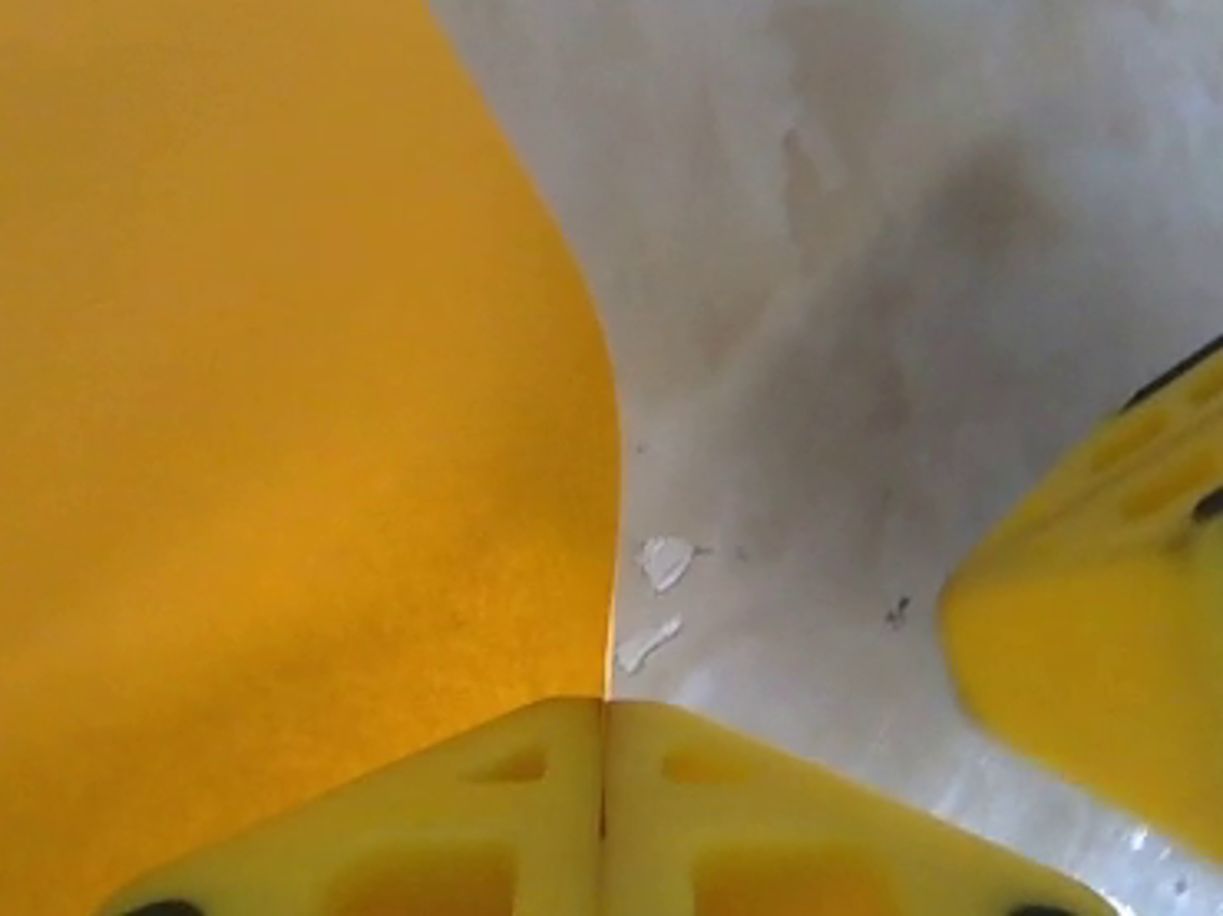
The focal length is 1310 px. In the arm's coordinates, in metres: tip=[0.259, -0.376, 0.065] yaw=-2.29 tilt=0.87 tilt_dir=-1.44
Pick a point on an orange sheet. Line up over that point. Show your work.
Orange sheet: pixel (90, 398)
Spot straight below the gripper: (307, 688)
Error right in the picture ≈ -0.024 m
Error up in the picture ≈ 0.027 m
Picture right, in the arm's axes = (cos(yaw), sin(yaw)) = (cos(-2.29), sin(-2.29)) = (-0.659, -0.752)
Picture up, in the arm's axes = (-sin(yaw), cos(yaw)) = (0.752, -0.659)
Move = error right × picture right + error up × picture up = -0.024 × (-0.659, -0.752) + 0.027 × (0.752, -0.659) = (0.036, 0.000) m
New position = tip + move = (0.259, -0.376) + (0.036, 0.000) = (0.295, -0.376) m
Length of the move = √(0.036² + 0.000²) = 0.036 m
Already lined up (within 0.02 m)? 0.036 ≥ 0.02, so no
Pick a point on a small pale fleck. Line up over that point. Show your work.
Small pale fleck: pixel (639, 646)
Spot straight below the gripper: (307, 688)
Error right in the picture ≈ 0.043 m
Error up in the picture ≈ 0.001 m
Picture right, in the arm's axes = (cos(yaw), sin(yaw)) = (cos(-2.29), sin(-2.29)) = (-0.659, -0.752)
Picture up, in the arm's axes = (-sin(yaw), cos(yaw)) = (0.752, -0.659)
Move = error right × picture right + error up × picture up = 0.043 × (-0.659, -0.752) + 0.001 × (0.752, -0.659) = (-0.028, -0.033) m
New position = tip + move = (0.259, -0.376) + (-0.028, -0.033) = (0.231, -0.409) m
Length of the move = √((-0.028)² + (-0.033)²) = 0.043 m
Already lined up (within 0.02 m)? 0.043 ≥ 0.02, so no
